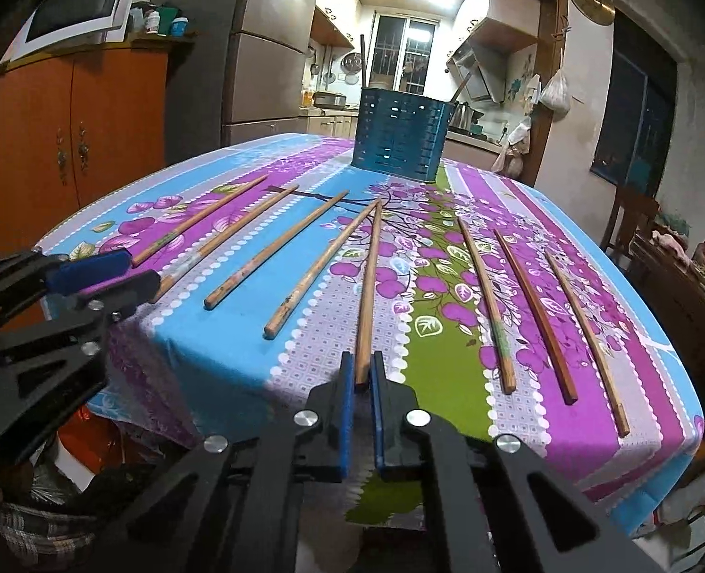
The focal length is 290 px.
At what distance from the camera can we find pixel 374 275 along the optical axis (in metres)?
0.200

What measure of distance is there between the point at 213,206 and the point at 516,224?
0.387 metres

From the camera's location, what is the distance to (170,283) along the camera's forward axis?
6.53 inches

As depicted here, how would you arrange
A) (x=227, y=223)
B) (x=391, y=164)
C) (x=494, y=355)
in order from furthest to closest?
(x=391, y=164) > (x=227, y=223) > (x=494, y=355)

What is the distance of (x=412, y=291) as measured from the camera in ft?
0.628

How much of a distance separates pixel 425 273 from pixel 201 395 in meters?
0.172

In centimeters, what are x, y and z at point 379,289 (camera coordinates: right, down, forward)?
(1.8, 0.2, 18.8)

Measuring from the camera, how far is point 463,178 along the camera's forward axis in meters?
0.541

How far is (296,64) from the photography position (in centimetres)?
104.3

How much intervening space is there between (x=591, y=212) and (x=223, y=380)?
6.713 feet

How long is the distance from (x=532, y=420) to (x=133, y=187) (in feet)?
1.723

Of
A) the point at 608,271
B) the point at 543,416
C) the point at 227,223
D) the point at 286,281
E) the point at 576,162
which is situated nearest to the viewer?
the point at 543,416

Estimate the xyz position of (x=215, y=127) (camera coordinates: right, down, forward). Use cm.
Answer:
(-49.4, -57.0, 83.8)

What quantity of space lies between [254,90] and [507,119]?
1843mm

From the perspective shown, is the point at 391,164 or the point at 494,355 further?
the point at 391,164

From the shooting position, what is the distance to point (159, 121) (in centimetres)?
73.1

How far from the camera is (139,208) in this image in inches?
10.38

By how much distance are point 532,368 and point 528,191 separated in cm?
66.9

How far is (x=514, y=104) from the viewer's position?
61.20 inches

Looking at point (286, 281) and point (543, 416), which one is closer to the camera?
point (543, 416)

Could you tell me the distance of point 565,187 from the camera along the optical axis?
128.4cm

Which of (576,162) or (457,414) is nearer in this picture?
(457,414)

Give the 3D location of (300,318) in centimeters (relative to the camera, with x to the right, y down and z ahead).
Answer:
(-2.9, 1.7, 15.8)
